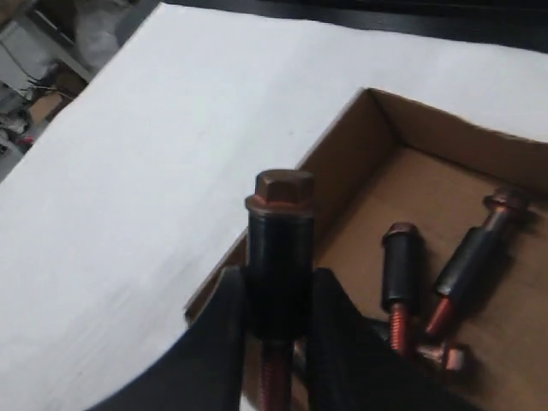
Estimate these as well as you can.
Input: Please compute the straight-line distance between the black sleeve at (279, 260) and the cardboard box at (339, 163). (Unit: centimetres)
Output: 14.3 cm
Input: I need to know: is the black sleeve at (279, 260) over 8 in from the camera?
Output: Nope
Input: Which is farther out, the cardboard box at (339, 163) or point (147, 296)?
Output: Point (147, 296)
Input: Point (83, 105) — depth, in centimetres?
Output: 54.5 cm
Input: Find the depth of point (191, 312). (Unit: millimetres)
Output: 215 mm
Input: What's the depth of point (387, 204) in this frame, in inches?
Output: 9.0 in
